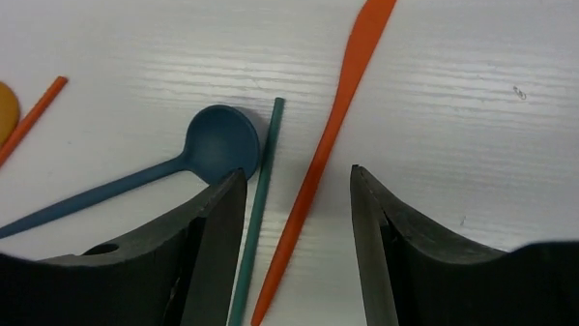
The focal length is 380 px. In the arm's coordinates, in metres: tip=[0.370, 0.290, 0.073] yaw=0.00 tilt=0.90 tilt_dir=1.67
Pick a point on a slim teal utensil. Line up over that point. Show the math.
Slim teal utensil: at (237, 311)
Spot straight below the gripper: (312, 167)
Offset right in the image ≈ -0.041 m
Offset up in the image ≈ -0.075 m
Image right, in the arm's axes = (cos(yaw), sin(yaw)) = (cos(0.00), sin(0.00)) = (1.000, 0.000)
Image up, in the arm's axes = (-sin(yaw), cos(yaw)) = (0.000, 1.000)
Move = offset right * image right + offset up * image up = -0.041 * (1.000, 0.000) + (-0.075) * (0.000, 1.000) = (-0.041, -0.075) m
Goal = tip + move = (0.370, 0.290) + (-0.041, -0.075) = (0.329, 0.215) m
Distance to move = sqrt((-0.041)^2 + (-0.075)^2) = 0.085 m
Already lined up (within 0.02 m)? 0.085 >= 0.02, so no
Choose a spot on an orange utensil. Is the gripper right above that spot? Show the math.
Orange utensil: at (372, 18)
Spot straight below the gripper: (312, 167)
Offset right in the image ≈ 0.032 m
Offset up in the image ≈ 0.072 m
Image right, in the arm's axes = (cos(yaw), sin(yaw)) = (cos(0.00), sin(0.00)) = (1.000, 0.000)
Image up, in the arm's axes = (-sin(yaw), cos(yaw)) = (0.000, 1.000)
Move = offset right * image right + offset up * image up = 0.032 * (1.000, 0.000) + 0.072 * (0.000, 1.000) = (0.032, 0.072) m
Goal = tip + move = (0.370, 0.290) + (0.032, 0.072) = (0.402, 0.362) m
Distance to move = sqrt(0.032^2 + 0.072^2) = 0.079 m
Lined up (within 0.02 m)? 0.079 >= 0.02, so no
